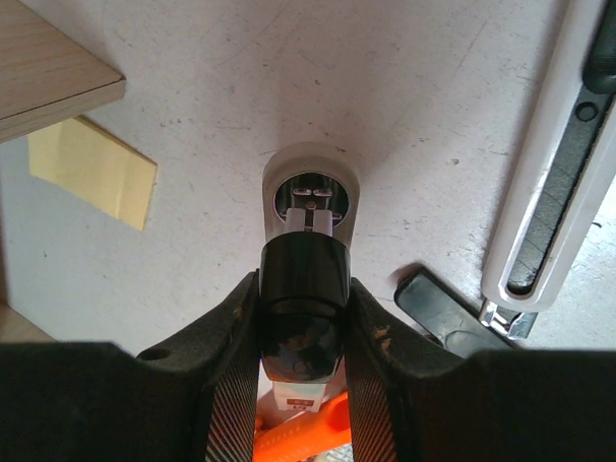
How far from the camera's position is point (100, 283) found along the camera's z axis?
0.30 m

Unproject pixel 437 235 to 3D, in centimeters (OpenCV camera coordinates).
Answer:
(5.5, 0.2, 17.0)

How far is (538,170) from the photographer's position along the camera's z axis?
13.3 cm

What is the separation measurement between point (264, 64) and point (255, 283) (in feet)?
0.29

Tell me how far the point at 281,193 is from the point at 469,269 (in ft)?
0.29

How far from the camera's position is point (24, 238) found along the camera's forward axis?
12.40 inches

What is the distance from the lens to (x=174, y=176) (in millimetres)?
215

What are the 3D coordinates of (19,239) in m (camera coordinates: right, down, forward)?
(-0.230, 0.007, 0.319)

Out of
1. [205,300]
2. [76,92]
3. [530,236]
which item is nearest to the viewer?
[530,236]

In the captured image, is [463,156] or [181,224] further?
[181,224]

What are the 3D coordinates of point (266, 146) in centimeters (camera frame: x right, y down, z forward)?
(-1.9, -3.8, 18.2)

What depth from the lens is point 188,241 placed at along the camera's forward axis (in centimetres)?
23.8

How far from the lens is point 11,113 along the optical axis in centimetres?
15.1

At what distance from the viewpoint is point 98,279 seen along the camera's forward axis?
303mm

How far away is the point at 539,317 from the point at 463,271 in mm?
38

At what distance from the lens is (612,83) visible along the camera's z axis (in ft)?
0.36

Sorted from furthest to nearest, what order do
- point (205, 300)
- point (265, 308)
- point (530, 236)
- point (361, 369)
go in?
1. point (205, 300)
2. point (530, 236)
3. point (265, 308)
4. point (361, 369)

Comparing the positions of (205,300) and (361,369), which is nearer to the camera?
(361,369)

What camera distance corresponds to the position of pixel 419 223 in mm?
171

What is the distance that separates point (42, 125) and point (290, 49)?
0.347ft

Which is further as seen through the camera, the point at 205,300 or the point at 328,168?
the point at 205,300

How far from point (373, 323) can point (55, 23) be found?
20.6cm

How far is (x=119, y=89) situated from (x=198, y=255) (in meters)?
0.10
